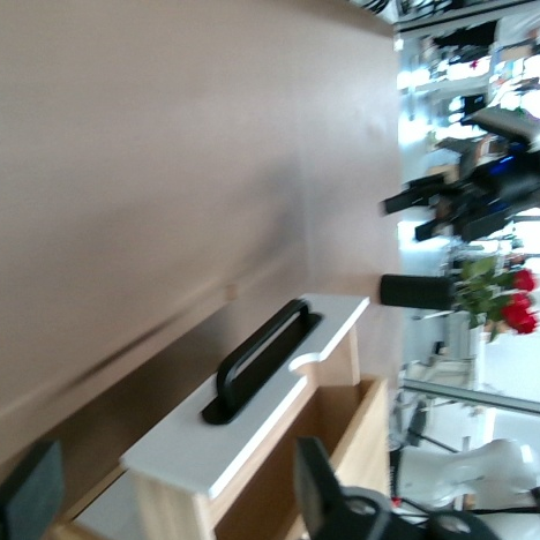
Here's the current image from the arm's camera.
Side to side, the width of the black cylinder is about 0.09m.
The camera sees the black cylinder at a depth of 1.25m.
The maximum extent of the black cylinder is roughly 0.19m.
